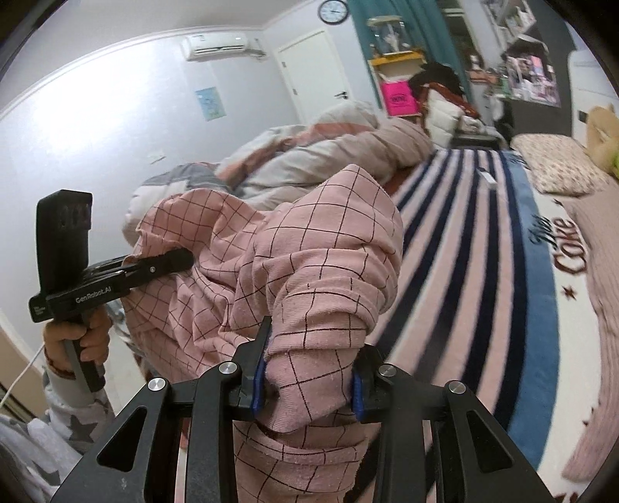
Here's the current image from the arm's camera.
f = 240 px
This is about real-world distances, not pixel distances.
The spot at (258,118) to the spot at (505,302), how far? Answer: It's about 3.18 metres.
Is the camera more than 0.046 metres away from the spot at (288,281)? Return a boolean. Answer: true
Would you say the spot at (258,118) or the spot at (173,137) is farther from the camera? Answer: Farther: the spot at (258,118)
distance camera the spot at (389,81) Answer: Approximately 1.99 metres.
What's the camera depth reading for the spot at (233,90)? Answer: 2.27 metres from the camera.
